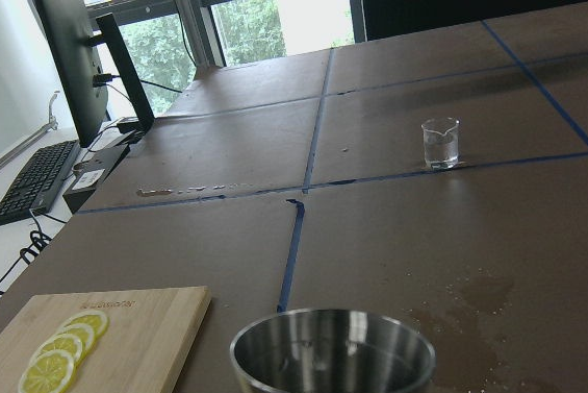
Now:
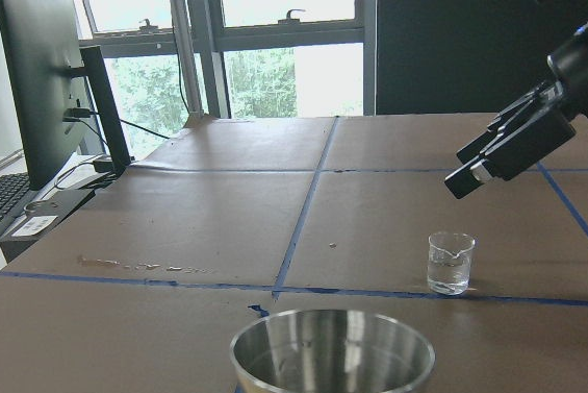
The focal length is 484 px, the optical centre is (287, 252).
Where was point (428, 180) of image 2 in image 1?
[420, 88]
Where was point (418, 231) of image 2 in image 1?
[415, 129]
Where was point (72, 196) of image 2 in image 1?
[111, 152]
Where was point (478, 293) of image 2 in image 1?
[466, 164]
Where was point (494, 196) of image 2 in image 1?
[478, 91]
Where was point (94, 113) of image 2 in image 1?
[116, 76]
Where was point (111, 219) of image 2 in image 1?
[155, 161]
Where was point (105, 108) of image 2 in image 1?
[126, 70]
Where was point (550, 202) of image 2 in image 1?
[526, 89]
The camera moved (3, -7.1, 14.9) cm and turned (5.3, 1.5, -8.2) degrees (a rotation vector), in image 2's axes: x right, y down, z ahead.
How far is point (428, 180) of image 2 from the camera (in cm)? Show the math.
Match in image 1: (420, 88)
Lens distortion: small
Corrected for the turn = (420, 88) rotated by (-5.3, -1.5, 8.2) degrees = (422, 156)
Disparity in y = 156 - 180 = -24 px
Pixels from centre = 156 - 252 = -96 px
Depth = (focal length * move down - pixels from centre * move ahead) / disparity = (484 * (-7.1) - (-96) * 14.9) / (-24) = (-3436.4 - (-1430.4)) / (-24) = -2006 / (-24) = 83.6 cm
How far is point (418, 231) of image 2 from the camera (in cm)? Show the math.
Match in image 1: (415, 129)
Lens distortion: small
Corrected for the turn = (415, 129) rotated by (-5.3, -1.5, 8.2) degrees = (412, 194)
Disparity in y = 194 - 231 = -37 px
Pixels from centre = 194 - 252 = -58 px
Depth = (focal length * move down - pixels from centre * move ahead) / disparity = (484 * (-7.1) - (-58) * 14.9) / (-37) = (-3436.4 - (-864.2)) / (-37) = -2572.2 / (-37) = 69.5 cm
